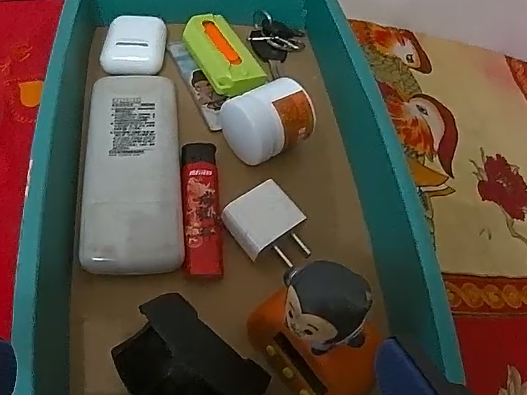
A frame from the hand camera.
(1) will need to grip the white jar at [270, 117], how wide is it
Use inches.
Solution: Maybe 1.6 inches.
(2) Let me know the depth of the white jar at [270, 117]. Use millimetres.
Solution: 259 millimetres or so.
